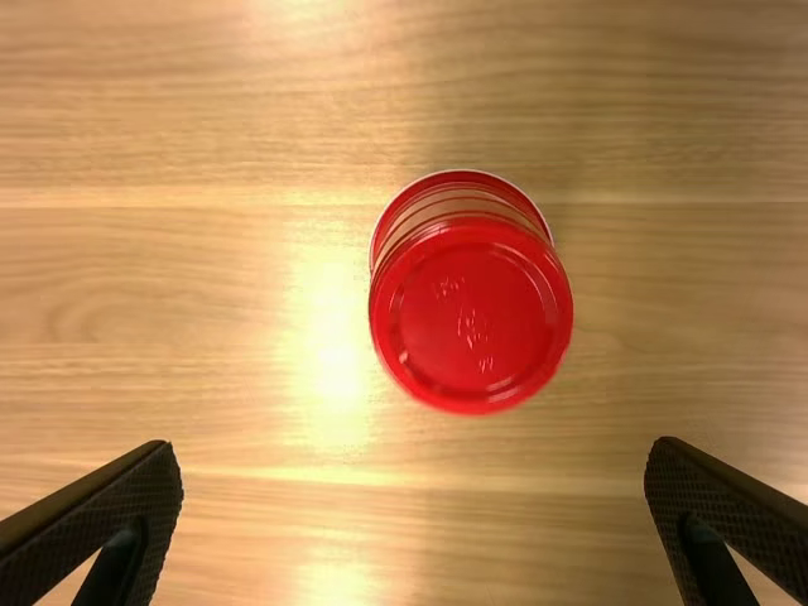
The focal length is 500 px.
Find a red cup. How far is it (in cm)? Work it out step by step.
Position in the image: (472, 296)
Opposite edges: (370, 292), (570, 292)
Apparent span = 570 - 370 = 200 px
Real span ≈ 5.9 cm
Distance from the camera = focal length · real span / apparent span = 500 · 5.9 / 200 = 14.8 cm
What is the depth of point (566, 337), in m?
0.15
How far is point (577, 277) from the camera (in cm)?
25.3
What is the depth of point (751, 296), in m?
0.25
